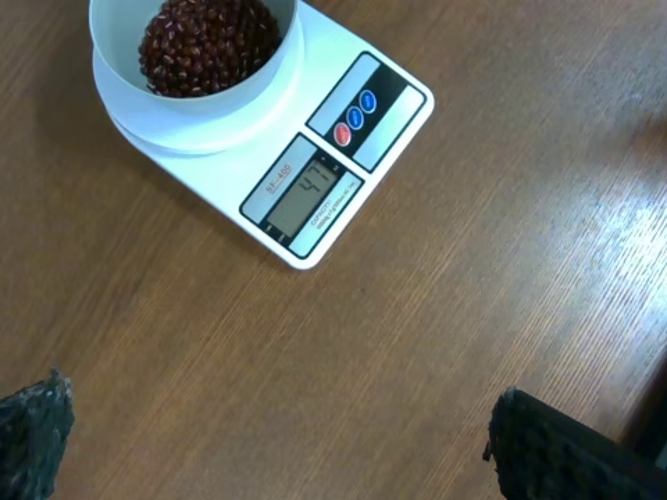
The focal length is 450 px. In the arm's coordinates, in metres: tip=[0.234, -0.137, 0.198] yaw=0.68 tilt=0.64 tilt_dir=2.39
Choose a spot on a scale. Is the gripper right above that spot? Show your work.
Scale: pixel (285, 159)
Spot straight below the gripper: (318, 358)
Gap right in the picture ≈ -0.020 m
Gap up in the picture ≈ 0.131 m
Picture right, in the arm's axes = (cos(yaw), sin(yaw)) = (cos(0.68), sin(0.68)) = (0.778, 0.629)
Picture up, in the arm's axes = (-sin(yaw), cos(yaw)) = (-0.629, 0.778)
Move = gap right × picture right + gap up × picture up = -0.020 × (0.778, 0.629) + 0.131 × (-0.629, 0.778) = (-0.098, 0.089) m
New position = tip + move = (0.234, -0.137) + (-0.098, 0.089) = (0.136, -0.048) m
Distance to move = √((-0.098)² + 0.089²) = 0.132 m
Lined up (within 0.02 m)? 0.132 ≥ 0.02, so no
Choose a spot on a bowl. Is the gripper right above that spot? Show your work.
Bowl: pixel (128, 21)
Spot straight below the gripper: (318, 358)
Gap right in the picture ≈ -0.115 m
Gap up in the picture ≈ 0.208 m
Picture right, in the arm's axes = (cos(yaw), sin(yaw)) = (cos(0.68), sin(0.68)) = (0.778, 0.629)
Picture up, in the arm's axes = (-sin(yaw), cos(yaw)) = (-0.629, 0.778)
Move = gap right × picture right + gap up × picture up = -0.115 × (0.778, 0.629) + 0.208 × (-0.629, 0.778) = (-0.220, 0.089) m
New position = tip + move = (0.234, -0.137) + (-0.220, 0.089) = (0.014, -0.048) m
Distance to move = √((-0.220)² + 0.089²) = 0.237 m
Lined up (within 0.02 m)? 0.237 ≥ 0.02, so no
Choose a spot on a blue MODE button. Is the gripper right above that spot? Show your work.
Blue MODE button: pixel (366, 99)
Spot straight below the gripper: (318, 358)
Gap right in the picture ≈ 0.034 m
Gap up in the picture ≈ 0.173 m
Picture right, in the arm's axes = (cos(yaw), sin(yaw)) = (cos(0.68), sin(0.68)) = (0.778, 0.629)
Picture up, in the arm's axes = (-sin(yaw), cos(yaw)) = (-0.629, 0.778)
Move = gap right × picture right + gap up × picture up = 0.034 × (0.778, 0.629) + 0.173 × (-0.629, 0.778) = (-0.082, 0.156) m
New position = tip + move = (0.234, -0.137) + (-0.082, 0.156) = (0.152, 0.019) m
Distance to move = √((-0.082)² + 0.156²) = 0.176 m
Lined up (within 0.02 m)? 0.176 ≥ 0.02, so no
